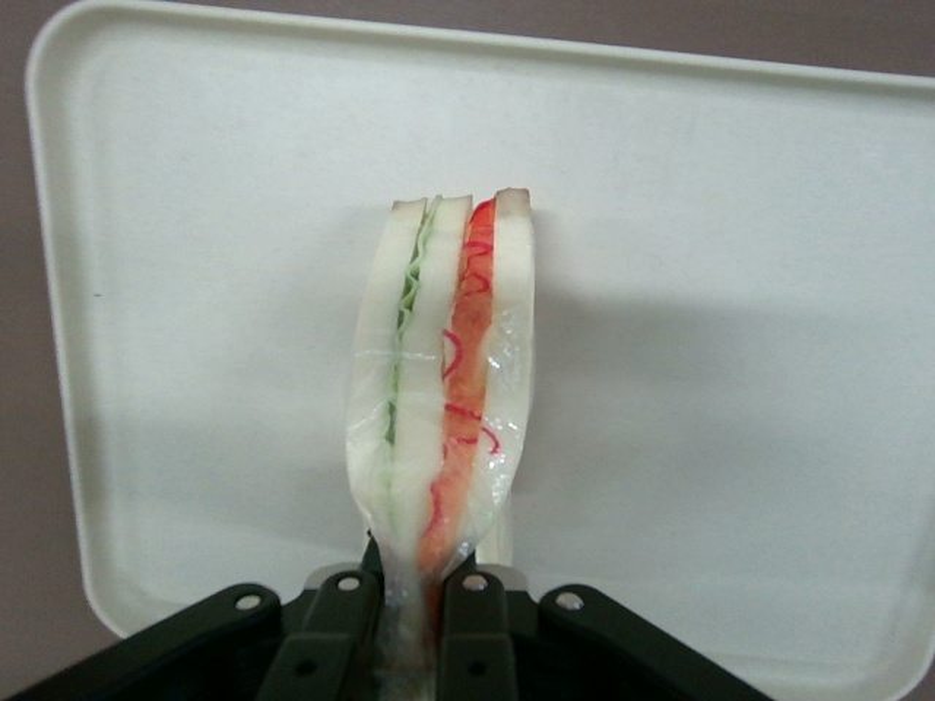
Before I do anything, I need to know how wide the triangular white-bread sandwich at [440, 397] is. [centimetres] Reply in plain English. The estimated width of the triangular white-bread sandwich at [440, 397] is 4 centimetres.
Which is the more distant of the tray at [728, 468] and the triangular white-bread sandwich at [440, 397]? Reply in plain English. Seen from the camera, of the tray at [728, 468] and the triangular white-bread sandwich at [440, 397] the further one is the tray.
